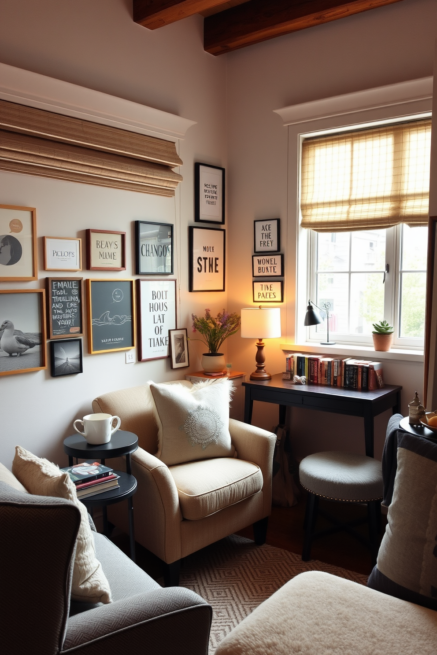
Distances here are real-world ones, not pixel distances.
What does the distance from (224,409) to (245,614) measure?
104 centimetres

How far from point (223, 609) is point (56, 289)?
70.0 inches

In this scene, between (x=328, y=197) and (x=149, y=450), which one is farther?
(x=328, y=197)

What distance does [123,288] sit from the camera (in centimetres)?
317

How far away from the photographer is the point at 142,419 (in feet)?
9.53

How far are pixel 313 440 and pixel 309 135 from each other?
209 cm

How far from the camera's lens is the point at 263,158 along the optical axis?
3729mm

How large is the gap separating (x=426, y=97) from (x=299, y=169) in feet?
2.98

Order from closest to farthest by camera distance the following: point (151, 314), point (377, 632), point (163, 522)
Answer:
point (377, 632) → point (163, 522) → point (151, 314)

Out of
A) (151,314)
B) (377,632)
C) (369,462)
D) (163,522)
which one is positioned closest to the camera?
(377,632)

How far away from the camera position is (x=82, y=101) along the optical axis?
2.82 m

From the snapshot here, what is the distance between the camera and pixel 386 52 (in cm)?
311

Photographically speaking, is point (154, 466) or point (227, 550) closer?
point (154, 466)

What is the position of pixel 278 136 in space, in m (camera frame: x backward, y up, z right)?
(-3.64, 1.33, 0.42)

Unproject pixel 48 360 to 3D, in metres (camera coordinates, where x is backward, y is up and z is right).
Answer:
(-2.80, -0.18, -0.91)

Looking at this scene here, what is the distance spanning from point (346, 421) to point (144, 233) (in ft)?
5.88

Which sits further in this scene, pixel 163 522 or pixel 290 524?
pixel 290 524

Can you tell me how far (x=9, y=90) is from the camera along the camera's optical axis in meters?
2.52

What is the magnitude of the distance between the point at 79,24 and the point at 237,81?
1325 mm

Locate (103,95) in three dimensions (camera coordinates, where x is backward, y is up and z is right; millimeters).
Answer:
(-2912, 1289, -640)

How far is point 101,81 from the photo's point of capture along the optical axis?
2.98 meters

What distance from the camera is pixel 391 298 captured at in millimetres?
3322

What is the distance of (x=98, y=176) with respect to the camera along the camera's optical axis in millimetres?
2955
